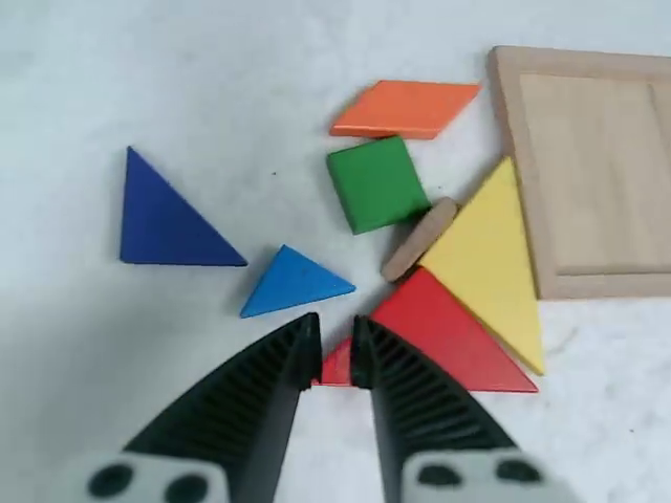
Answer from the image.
- the spot at x=379, y=169 observed depth: 9 inches.
- the spot at x=289, y=454 observed depth: 7 inches.
- the spot at x=494, y=239 observed depth: 9 inches.
